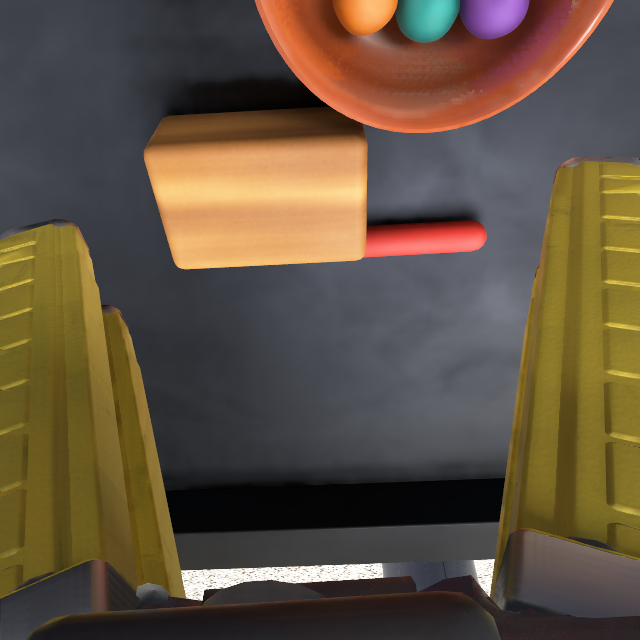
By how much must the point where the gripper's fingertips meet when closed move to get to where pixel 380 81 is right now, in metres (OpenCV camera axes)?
(0.024, -0.074, 0.052)

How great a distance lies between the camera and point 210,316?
30.8 cm

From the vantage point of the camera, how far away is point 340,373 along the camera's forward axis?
1.129 ft

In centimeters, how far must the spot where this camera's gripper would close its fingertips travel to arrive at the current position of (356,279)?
14.7

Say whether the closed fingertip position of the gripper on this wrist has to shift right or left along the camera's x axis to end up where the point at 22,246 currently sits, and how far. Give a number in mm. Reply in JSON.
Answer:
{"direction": "left", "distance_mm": 72}

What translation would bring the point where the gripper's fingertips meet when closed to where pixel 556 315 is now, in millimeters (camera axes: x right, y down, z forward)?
(41, 17, -60)

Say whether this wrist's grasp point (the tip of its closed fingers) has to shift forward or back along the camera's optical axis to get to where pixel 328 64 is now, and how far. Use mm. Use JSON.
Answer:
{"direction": "forward", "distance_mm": 41}

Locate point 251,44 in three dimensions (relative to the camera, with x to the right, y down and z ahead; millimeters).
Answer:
(-28, -114, 210)

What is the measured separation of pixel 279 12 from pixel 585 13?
10.1cm

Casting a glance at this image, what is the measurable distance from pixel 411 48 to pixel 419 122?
3.6 cm

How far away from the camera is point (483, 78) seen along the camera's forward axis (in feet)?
0.628

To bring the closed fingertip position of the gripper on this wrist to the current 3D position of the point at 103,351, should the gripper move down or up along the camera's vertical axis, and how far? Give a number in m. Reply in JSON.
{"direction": "down", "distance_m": 0.025}

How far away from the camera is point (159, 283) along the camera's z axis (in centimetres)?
29.1

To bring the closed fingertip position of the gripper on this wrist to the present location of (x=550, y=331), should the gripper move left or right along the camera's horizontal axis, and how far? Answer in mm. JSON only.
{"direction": "right", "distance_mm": 38}

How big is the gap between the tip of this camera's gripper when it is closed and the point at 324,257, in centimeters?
8.8

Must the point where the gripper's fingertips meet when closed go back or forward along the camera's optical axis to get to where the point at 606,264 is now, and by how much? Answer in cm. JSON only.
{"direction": "back", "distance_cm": 5.4}

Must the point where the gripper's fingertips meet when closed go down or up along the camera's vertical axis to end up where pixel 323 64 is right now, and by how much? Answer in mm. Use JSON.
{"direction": "up", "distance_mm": 74}

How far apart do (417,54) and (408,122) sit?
35 mm

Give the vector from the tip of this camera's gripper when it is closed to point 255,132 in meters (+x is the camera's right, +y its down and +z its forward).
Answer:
(-0.025, -0.057, 0.059)

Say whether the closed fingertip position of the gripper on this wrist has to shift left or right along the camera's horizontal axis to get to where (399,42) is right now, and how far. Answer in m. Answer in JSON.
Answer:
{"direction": "right", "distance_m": 0.032}
